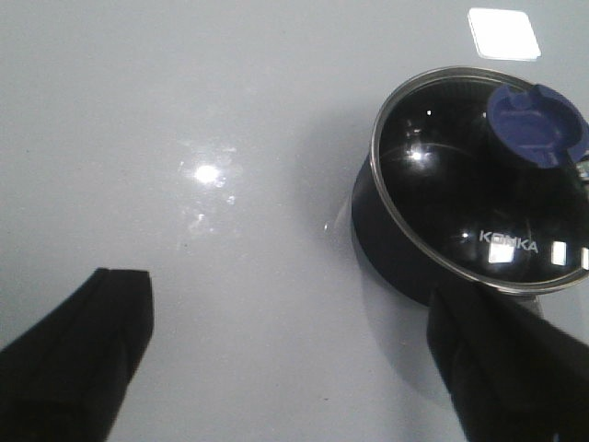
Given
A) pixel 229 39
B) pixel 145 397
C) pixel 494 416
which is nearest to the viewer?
pixel 494 416

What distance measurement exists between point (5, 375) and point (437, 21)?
536 millimetres

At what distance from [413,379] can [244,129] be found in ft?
0.820

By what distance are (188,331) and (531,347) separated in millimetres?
281

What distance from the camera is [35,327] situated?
8.5 cm

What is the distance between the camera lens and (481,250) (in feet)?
0.914

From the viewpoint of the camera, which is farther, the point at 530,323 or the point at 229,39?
the point at 229,39

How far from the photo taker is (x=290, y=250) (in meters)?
0.363

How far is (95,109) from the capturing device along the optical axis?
40.2 centimetres

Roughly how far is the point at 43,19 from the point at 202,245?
0.934 ft

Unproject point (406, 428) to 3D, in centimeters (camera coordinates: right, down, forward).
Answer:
(7.6, 15.7, 31.4)

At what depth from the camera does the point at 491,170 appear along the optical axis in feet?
0.954

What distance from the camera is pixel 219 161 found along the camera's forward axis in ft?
1.292

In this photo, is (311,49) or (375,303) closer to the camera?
(375,303)

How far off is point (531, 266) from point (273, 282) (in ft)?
0.582

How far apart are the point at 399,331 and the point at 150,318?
273 millimetres

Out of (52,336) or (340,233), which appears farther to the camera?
(340,233)

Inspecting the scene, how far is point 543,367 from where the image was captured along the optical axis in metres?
0.077

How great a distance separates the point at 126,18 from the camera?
0.456 metres

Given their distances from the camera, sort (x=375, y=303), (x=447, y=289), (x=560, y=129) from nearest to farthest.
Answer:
(x=447, y=289)
(x=560, y=129)
(x=375, y=303)

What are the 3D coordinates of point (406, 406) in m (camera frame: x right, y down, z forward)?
(0.078, 0.145, 0.320)

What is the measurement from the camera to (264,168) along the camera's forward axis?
0.396 m

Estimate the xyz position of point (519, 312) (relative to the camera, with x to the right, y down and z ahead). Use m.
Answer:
(0.044, 0.022, 0.089)
